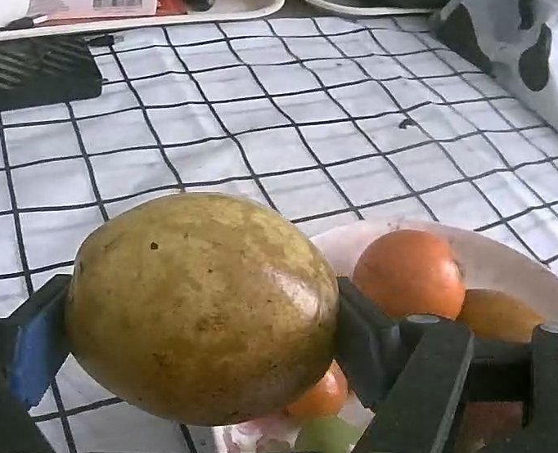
### Need depth of pixel (276, 19) from the camera. Give it in m. Reply in plain English.
It's about 0.505 m away.

### Of pixel (212, 210) and pixel (174, 11), which sits deeper in the scene? Reply in plain English.
It's pixel (174, 11).

### What distance is pixel (540, 42) from the camera at? Give it in m. Reply in plain English.
I'd say 0.475 m.

### Estimate depth: pixel (320, 32). Give it in m. Reply in plain English.
I'd say 0.509 m.

### Please report the distance between the lens and pixel (136, 112). Give it in m. Reply in plain English.
The depth is 0.377 m.

### Can you tell how far pixel (200, 2) is from the camera? Give it in m. Reply in plain English.
Its depth is about 0.489 m.

